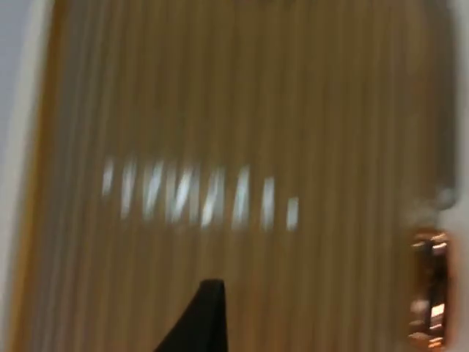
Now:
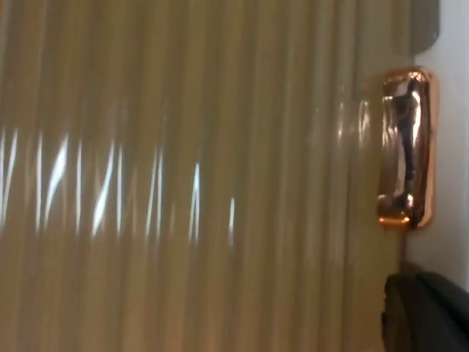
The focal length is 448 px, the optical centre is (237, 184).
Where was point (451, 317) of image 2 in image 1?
on the gripper
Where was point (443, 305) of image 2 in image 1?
on the gripper
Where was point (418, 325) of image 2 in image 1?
on the gripper
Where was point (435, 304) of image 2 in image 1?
on the gripper
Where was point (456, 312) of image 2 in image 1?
on the gripper
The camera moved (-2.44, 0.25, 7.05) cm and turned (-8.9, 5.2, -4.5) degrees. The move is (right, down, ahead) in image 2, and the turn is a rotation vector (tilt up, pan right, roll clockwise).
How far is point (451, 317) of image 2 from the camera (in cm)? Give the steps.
In image 1: it moves with the camera, so can't triangulate
Estimated depth ≈ 9.4 cm
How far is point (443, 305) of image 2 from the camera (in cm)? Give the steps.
In image 1: it moves with the camera, so can't triangulate
Estimated depth ≈ 9.9 cm
